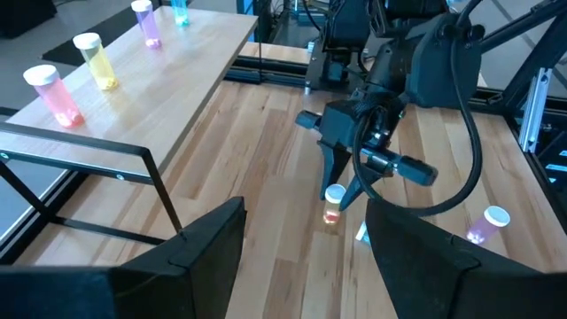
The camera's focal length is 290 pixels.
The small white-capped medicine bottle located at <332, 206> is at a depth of 0.385 meters.
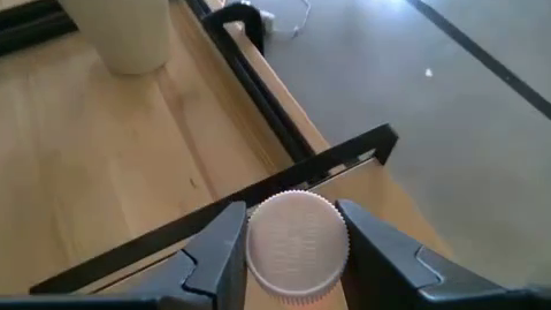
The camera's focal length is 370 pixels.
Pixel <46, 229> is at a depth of 0.371 meters.
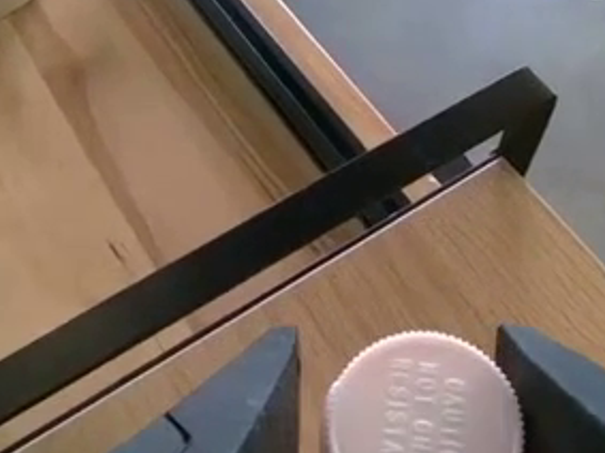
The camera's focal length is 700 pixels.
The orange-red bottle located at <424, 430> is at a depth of 0.087 meters.
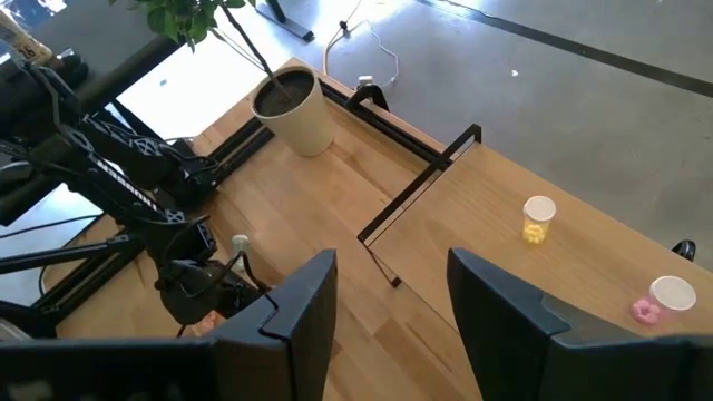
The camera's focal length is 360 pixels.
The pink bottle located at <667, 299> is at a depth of 0.274 meters.
